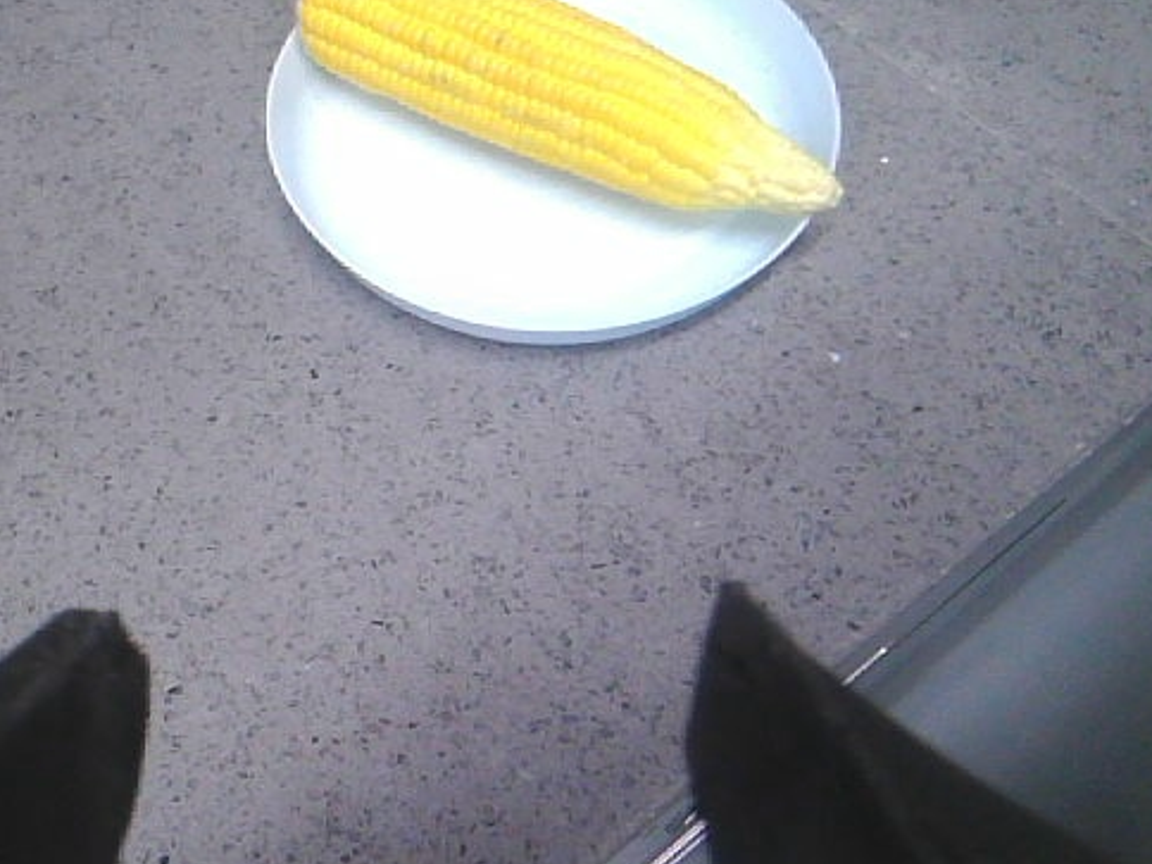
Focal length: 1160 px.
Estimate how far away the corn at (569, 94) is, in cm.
34.3
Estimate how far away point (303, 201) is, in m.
0.365
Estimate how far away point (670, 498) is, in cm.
32.7
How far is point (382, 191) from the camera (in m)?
0.382
